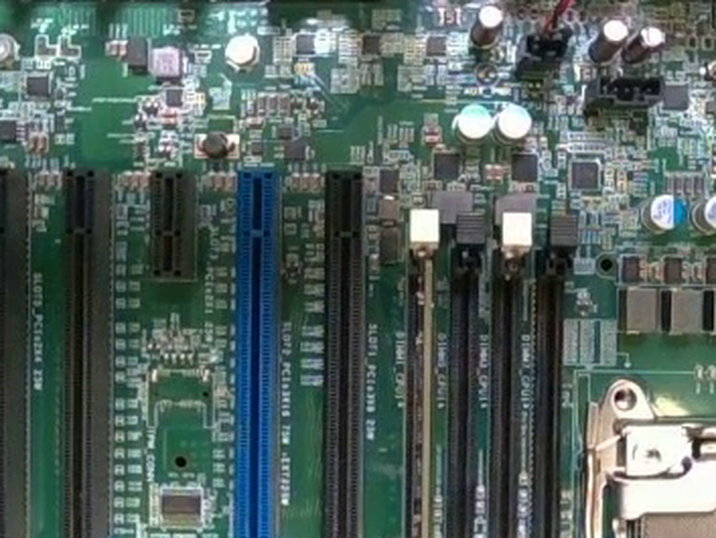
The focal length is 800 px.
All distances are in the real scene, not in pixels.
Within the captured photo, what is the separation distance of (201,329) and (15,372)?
0.150 feet

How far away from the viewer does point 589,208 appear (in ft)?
0.636

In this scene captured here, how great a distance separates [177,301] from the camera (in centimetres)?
19.7

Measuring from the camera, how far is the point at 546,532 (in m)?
0.190

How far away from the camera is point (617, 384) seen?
0.629 feet

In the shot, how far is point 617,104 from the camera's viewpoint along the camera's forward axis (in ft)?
0.620

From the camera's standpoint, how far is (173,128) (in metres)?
0.198

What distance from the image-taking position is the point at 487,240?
19.3 centimetres

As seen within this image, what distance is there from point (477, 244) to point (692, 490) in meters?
0.080

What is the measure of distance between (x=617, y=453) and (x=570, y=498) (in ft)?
0.051

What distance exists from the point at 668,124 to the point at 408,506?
11.3 cm

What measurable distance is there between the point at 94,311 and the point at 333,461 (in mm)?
68

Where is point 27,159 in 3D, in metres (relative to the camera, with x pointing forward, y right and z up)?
(0.199, -0.081, 0.027)

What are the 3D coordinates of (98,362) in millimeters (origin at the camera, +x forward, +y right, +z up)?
(196, -63, -23)

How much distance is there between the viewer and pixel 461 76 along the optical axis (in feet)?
0.643

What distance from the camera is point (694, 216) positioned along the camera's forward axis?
190 millimetres

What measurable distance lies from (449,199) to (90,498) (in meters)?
0.111

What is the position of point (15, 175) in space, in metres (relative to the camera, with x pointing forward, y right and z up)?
(0.194, -0.082, 0.022)
